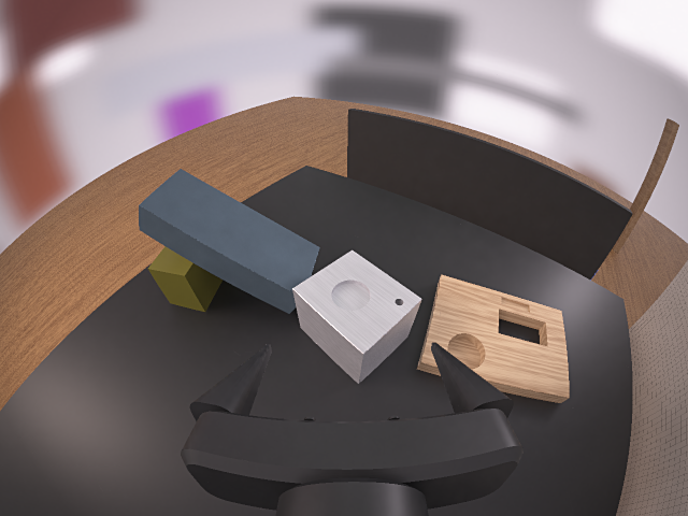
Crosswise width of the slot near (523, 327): 4 centimetres
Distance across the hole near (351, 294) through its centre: 4 centimetres
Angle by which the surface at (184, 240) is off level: 89 deg
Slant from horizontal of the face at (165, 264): 0 deg
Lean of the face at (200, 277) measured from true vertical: 0 deg
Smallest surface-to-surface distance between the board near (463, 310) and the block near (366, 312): 2 centimetres
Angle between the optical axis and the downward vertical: 46 deg
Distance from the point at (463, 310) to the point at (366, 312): 14 centimetres
